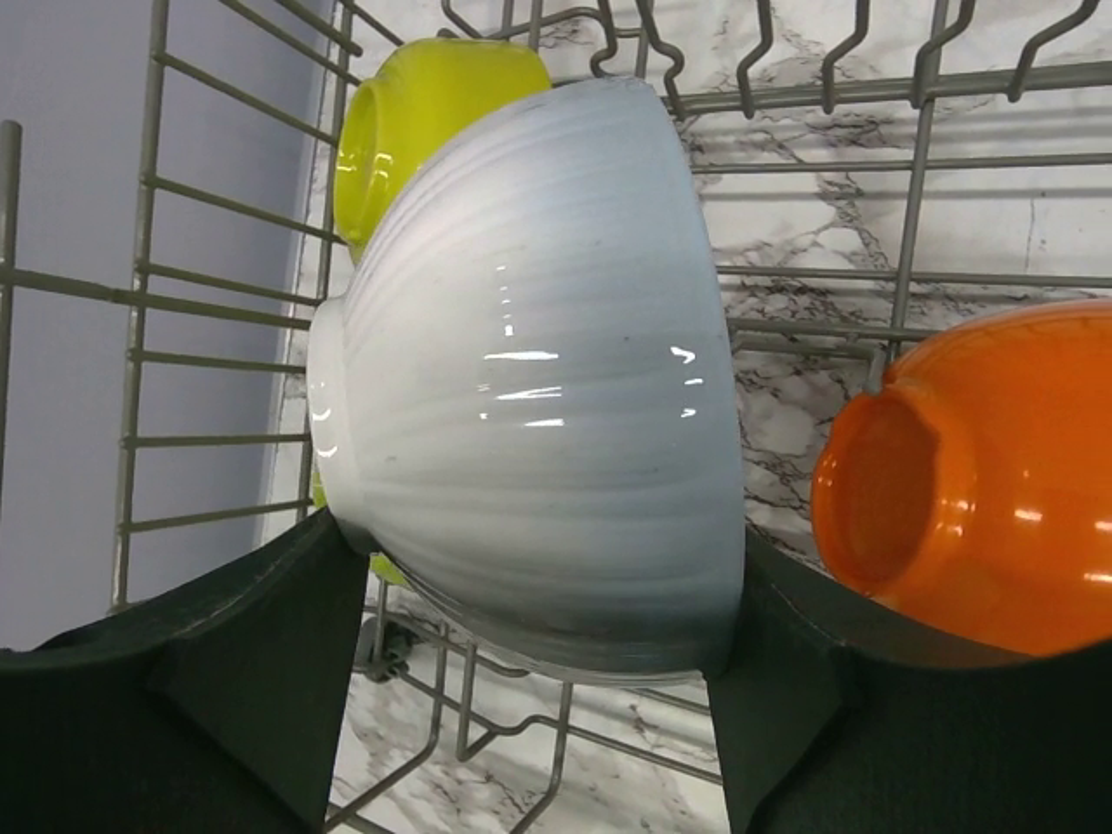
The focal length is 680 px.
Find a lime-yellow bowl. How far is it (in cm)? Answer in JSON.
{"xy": [438, 86], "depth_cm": 22.3}
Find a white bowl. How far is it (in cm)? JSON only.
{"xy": [523, 372], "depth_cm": 10.2}
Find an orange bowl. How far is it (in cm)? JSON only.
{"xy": [963, 482], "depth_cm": 14.9}
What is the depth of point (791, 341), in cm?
28.7
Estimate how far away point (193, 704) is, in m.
0.076
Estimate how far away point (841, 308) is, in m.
0.280
